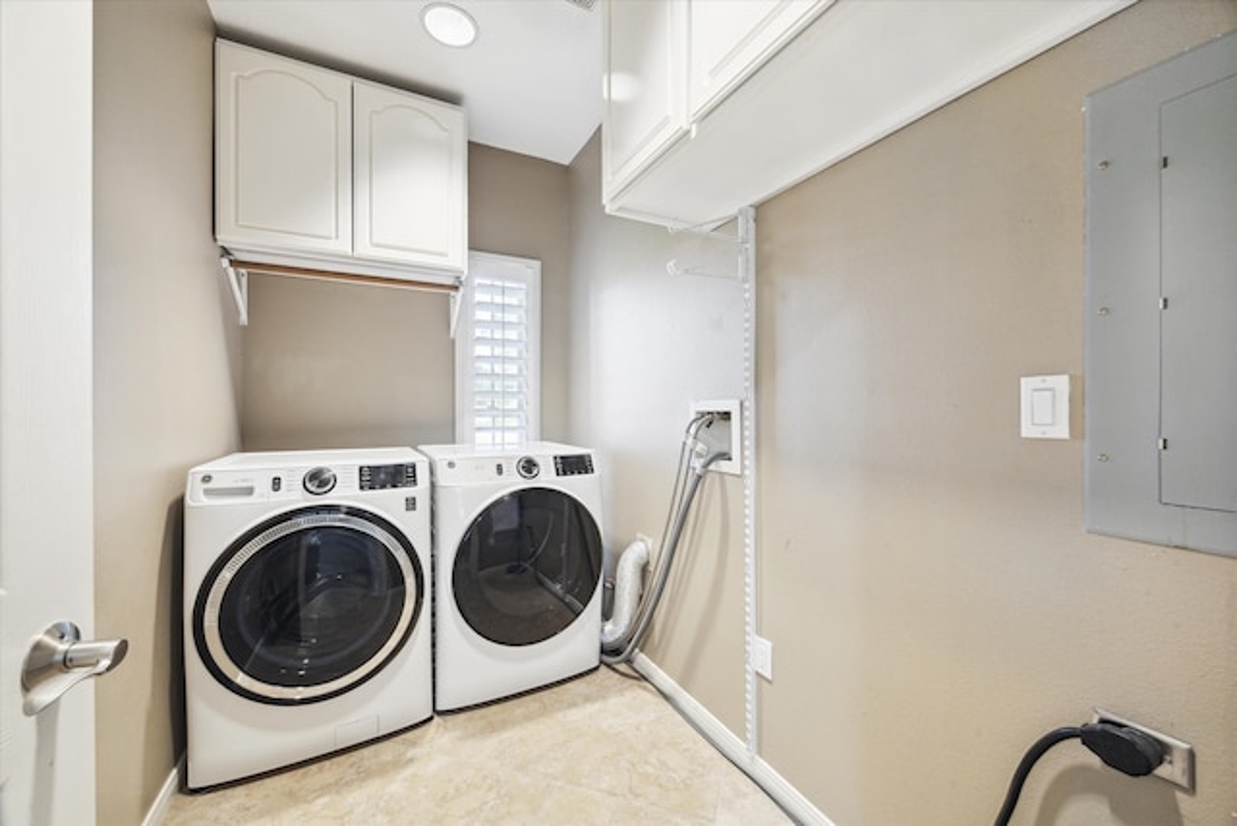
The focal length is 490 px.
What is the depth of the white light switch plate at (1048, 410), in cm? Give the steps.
Endpoints: (1044, 375), (1044, 439)
Real span ≈ 11.3 cm
Span in pixels = 439 - 375 = 64 px
Distance = focal length * real span / span in pixels = 490 * 11.3 / 64 = 86.5 cm
